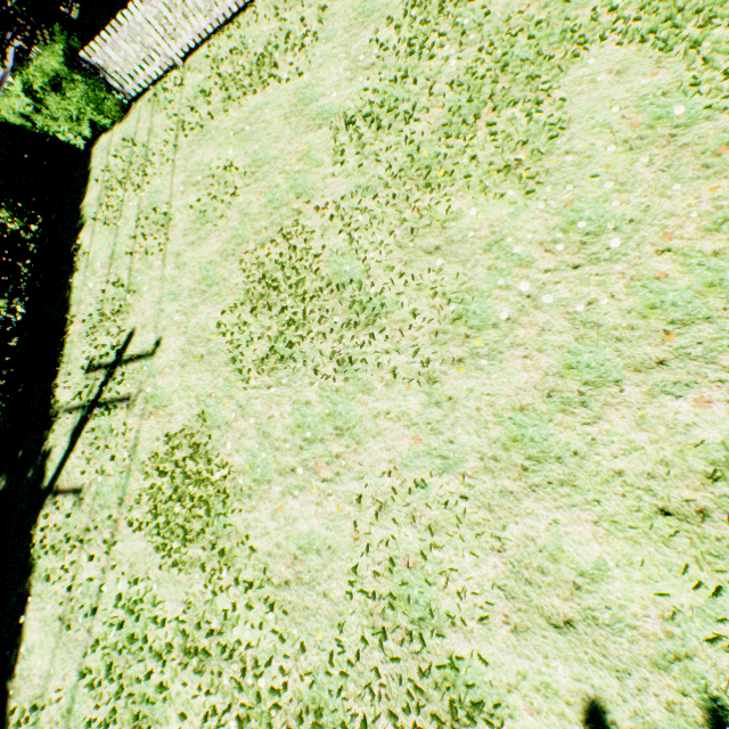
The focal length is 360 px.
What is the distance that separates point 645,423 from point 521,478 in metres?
1.16

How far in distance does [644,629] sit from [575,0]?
7110 millimetres

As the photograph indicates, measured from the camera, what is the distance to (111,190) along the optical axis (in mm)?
9125

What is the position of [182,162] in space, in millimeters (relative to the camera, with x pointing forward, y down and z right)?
(7988, -4431, -3982)

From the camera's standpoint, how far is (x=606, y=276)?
3.66 m

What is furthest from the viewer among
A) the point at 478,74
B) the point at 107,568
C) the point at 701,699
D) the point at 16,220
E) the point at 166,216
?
the point at 16,220

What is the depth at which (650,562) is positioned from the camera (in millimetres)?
2912

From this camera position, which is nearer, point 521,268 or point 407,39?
point 521,268

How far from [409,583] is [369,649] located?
76cm

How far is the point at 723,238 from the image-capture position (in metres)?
3.33

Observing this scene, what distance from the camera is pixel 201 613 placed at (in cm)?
454

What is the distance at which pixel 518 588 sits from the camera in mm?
3232

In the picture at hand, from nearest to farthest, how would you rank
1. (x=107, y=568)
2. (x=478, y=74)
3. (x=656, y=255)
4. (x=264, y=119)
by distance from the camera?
(x=656, y=255) < (x=478, y=74) < (x=107, y=568) < (x=264, y=119)

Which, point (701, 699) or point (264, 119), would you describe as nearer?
point (701, 699)

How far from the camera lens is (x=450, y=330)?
4199 millimetres

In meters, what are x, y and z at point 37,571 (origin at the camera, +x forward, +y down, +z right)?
(6.13, 3.48, -5.51)

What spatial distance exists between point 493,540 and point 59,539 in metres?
6.99

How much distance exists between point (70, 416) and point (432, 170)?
308 inches

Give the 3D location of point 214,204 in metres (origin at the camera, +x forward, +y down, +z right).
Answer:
(6.99, -3.07, -2.87)

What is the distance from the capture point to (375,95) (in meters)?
5.92

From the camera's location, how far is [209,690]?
418 cm

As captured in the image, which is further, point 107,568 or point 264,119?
point 264,119

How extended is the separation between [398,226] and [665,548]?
438 cm
